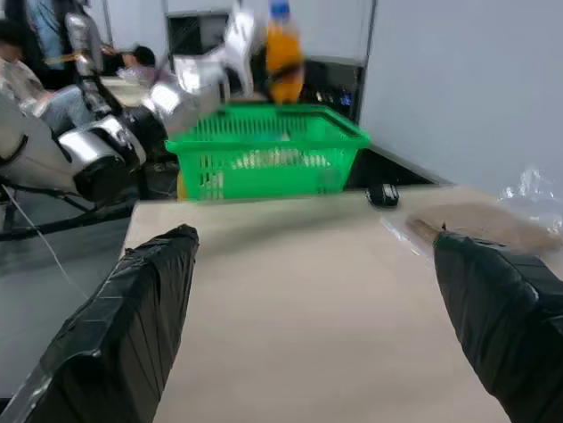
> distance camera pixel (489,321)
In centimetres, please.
I'd say 7.4 cm.
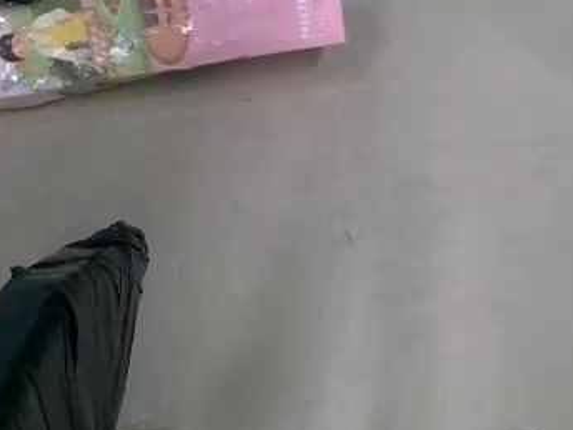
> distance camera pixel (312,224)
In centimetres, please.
I'd say 23.6 cm.
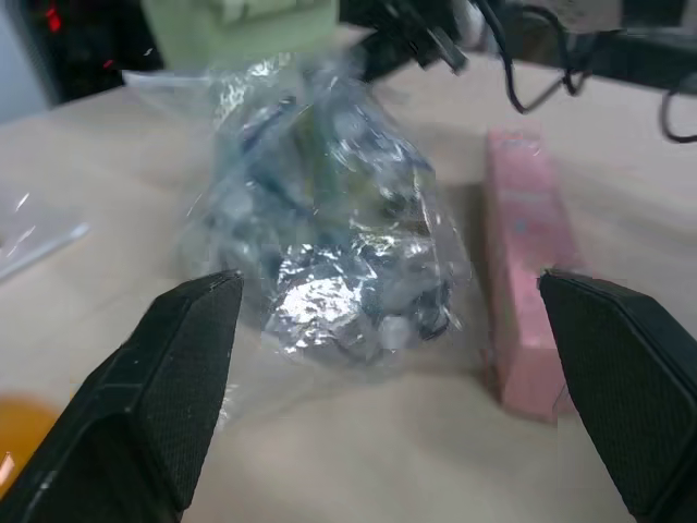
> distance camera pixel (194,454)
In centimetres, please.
I'd say 7.1 cm.
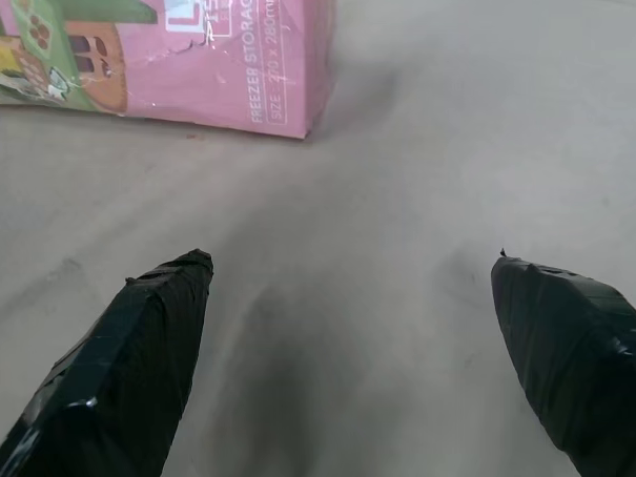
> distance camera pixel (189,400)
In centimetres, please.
I'd say 10.1 cm.
